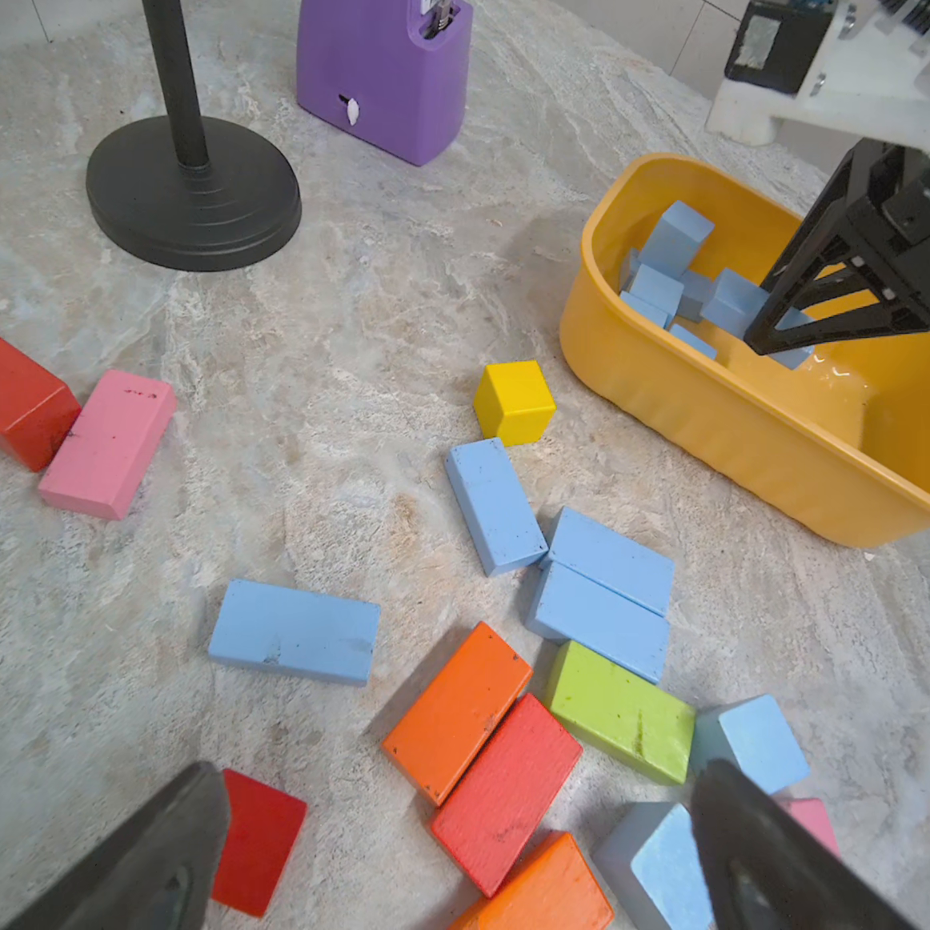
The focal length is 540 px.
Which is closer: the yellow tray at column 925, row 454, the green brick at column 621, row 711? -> The green brick.
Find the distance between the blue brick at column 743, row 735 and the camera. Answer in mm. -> Approx. 204 millimetres.
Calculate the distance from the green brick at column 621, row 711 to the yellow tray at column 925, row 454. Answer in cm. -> Approx. 23.6 centimetres.
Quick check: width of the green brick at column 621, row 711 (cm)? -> Approx. 3.1 centimetres.
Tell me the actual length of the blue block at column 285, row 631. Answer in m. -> Approx. 0.057 metres.
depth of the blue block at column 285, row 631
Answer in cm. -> Approx. 19.9 centimetres.
